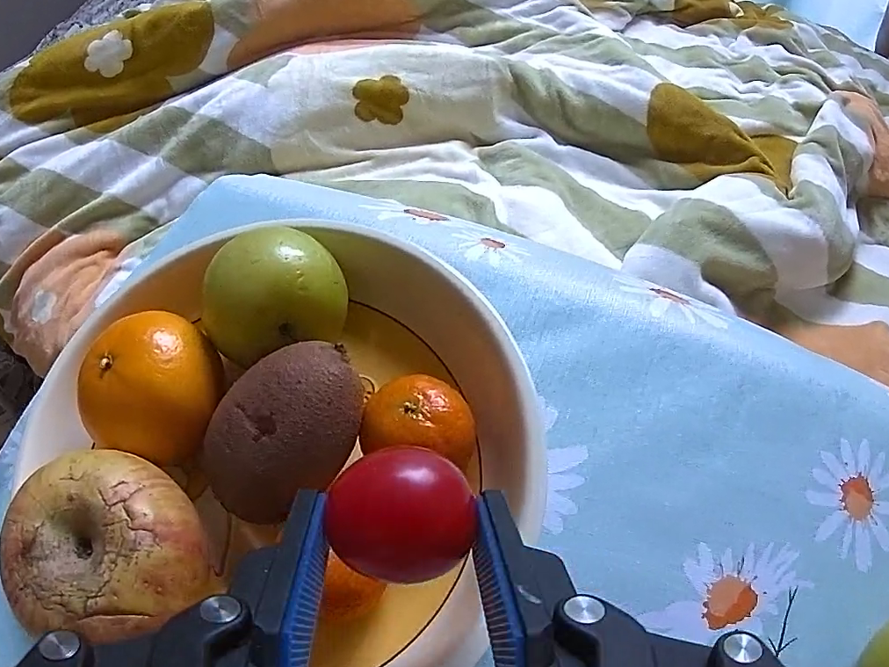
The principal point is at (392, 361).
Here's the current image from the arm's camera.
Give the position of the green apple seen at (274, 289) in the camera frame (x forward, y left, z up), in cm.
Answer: (17.8, 4.1, 2.8)
